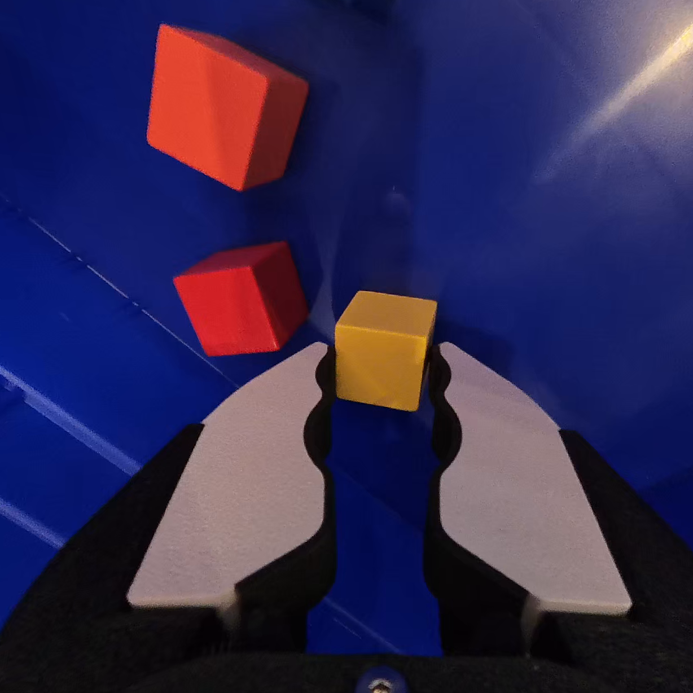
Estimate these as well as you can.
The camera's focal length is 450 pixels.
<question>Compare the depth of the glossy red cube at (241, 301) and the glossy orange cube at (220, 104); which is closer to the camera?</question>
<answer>glossy orange cube</answer>
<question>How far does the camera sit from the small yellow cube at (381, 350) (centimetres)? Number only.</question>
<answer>12</answer>
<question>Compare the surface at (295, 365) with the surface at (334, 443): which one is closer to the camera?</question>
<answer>surface at (295, 365)</answer>
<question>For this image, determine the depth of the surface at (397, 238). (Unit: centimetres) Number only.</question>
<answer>14</answer>
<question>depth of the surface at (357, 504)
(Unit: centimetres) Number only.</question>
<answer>18</answer>
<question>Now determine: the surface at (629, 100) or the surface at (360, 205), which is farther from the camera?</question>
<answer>surface at (360, 205)</answer>
